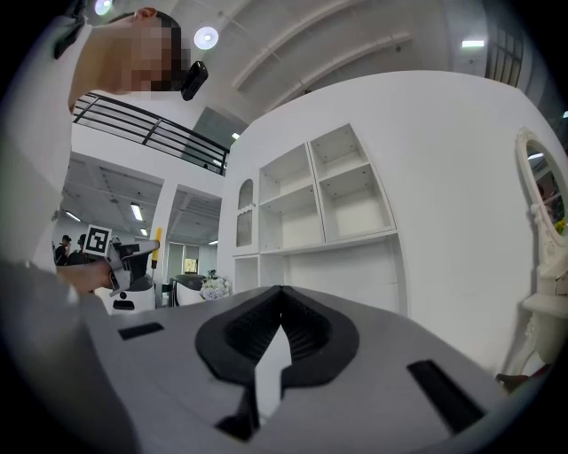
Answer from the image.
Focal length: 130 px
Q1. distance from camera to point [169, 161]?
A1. The camera is 63.0 inches from point [169, 161].

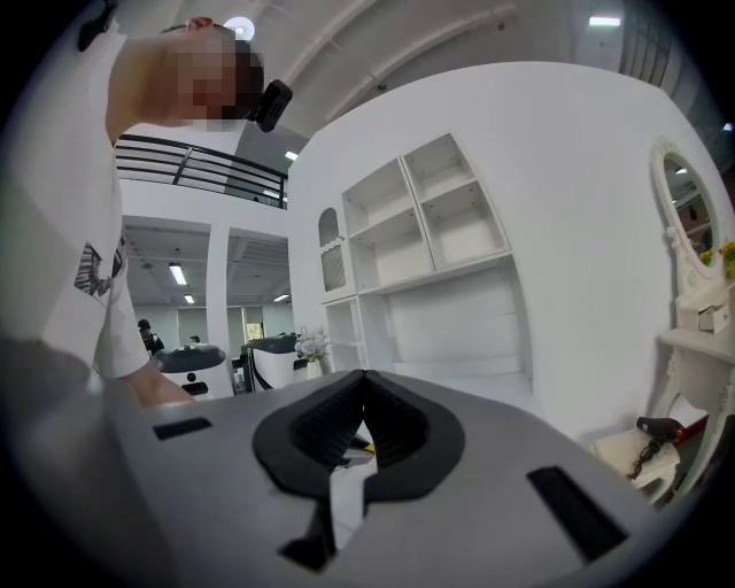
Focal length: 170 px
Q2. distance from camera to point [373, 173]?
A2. The camera is 34.1 inches from point [373, 173].

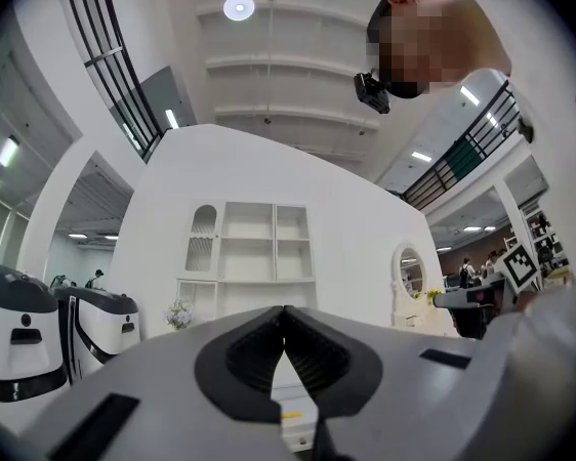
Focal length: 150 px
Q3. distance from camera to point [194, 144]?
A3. The camera is 72.0 inches from point [194, 144].

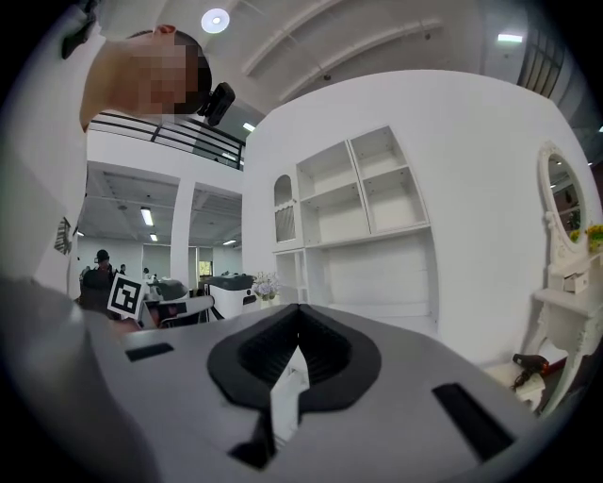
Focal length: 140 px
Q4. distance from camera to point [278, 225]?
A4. The camera is 41.1 inches from point [278, 225].

